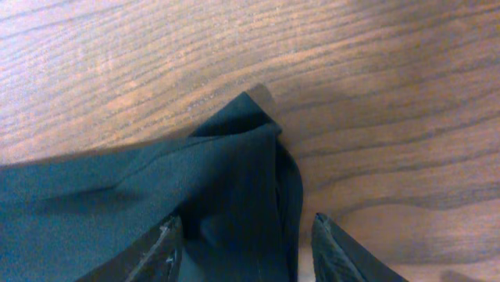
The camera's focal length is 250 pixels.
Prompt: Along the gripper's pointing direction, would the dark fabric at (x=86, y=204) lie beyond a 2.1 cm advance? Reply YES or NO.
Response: YES.

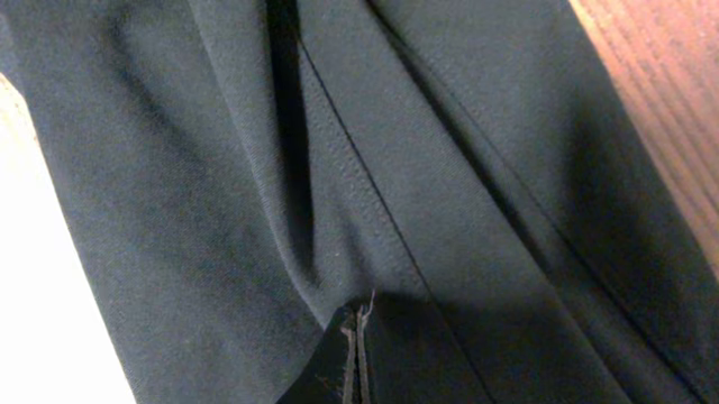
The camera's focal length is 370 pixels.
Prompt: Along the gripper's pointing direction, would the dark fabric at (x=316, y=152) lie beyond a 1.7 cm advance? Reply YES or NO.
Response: YES.

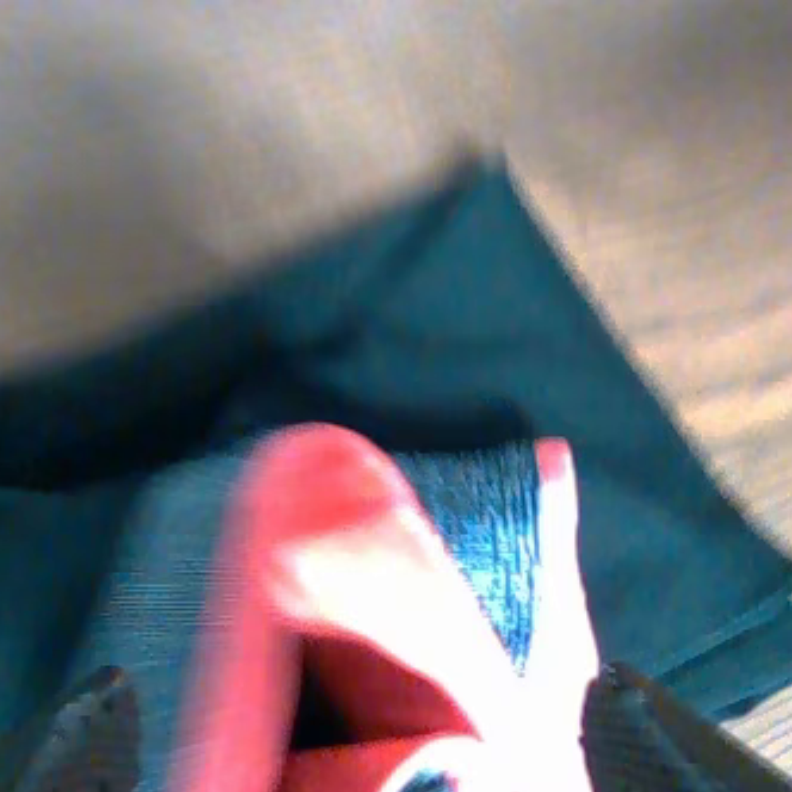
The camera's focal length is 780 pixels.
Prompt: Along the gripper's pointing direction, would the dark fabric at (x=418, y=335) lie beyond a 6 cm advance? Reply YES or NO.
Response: YES.

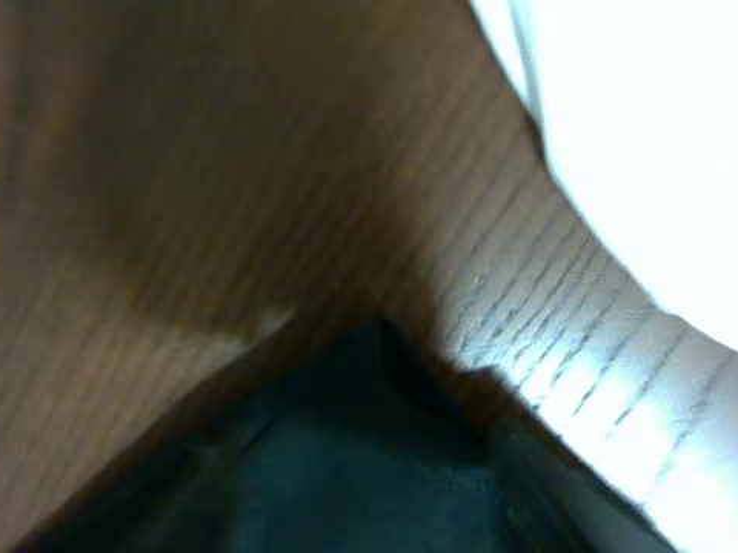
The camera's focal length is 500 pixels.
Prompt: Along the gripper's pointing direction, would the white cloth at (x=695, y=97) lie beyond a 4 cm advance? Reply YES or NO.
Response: NO.

